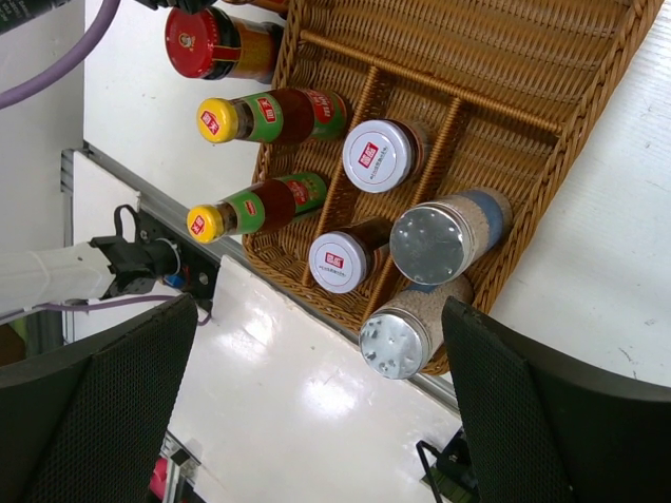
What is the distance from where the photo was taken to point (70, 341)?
1.041 metres

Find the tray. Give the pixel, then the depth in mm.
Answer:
[547, 177], 328 mm

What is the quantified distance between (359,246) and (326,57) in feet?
0.716

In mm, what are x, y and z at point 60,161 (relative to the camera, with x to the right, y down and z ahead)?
(-535, -175, 799)

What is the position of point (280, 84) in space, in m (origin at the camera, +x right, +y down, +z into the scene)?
(-0.058, -0.173, 0.431)

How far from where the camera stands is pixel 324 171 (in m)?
0.496

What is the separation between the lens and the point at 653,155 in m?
0.335

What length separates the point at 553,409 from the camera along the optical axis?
0.238ft

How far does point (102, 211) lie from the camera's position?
30.45 inches

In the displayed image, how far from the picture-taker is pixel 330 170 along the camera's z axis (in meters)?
0.492

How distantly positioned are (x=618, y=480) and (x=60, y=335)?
1.246m

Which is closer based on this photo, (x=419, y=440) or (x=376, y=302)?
(x=376, y=302)

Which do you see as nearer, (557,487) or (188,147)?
(557,487)

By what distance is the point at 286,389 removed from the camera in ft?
2.103

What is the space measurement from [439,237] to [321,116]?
18.6cm

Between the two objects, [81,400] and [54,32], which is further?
[54,32]

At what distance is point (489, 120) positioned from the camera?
38.9 centimetres

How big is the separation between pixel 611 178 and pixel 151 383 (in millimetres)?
389
